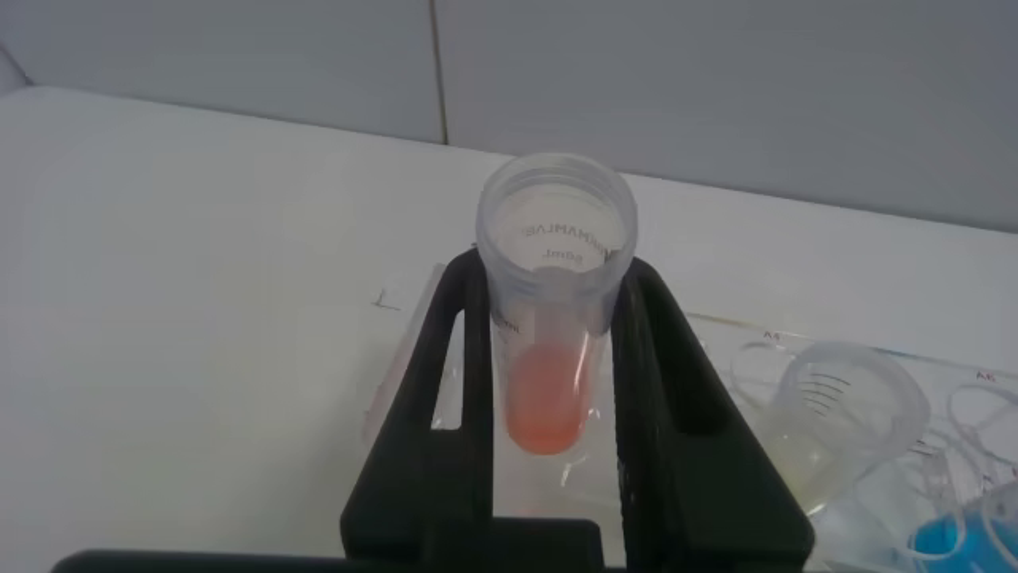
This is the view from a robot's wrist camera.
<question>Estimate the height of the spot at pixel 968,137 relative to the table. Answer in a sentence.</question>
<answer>It's 5.9 cm up.</answer>
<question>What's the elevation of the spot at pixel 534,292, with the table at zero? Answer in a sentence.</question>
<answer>Its height is 14.9 cm.</answer>
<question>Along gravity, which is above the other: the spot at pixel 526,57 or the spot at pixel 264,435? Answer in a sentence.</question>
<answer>It's the spot at pixel 526,57.</answer>
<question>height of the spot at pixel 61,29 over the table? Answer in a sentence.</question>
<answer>Its height is 5.2 cm.</answer>
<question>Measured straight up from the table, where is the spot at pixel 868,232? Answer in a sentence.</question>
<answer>It's 0.0 cm up.</answer>
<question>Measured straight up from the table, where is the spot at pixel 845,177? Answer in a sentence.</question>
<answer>Its height is 1.9 cm.</answer>
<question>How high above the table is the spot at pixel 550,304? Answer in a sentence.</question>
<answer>Its height is 14.6 cm.</answer>
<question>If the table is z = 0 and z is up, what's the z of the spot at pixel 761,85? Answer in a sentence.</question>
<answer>Its height is 7.3 cm.</answer>
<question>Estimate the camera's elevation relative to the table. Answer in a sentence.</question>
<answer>The camera is at 23.4 cm.</answer>
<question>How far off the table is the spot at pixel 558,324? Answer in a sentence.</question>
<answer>Its height is 13.9 cm.</answer>
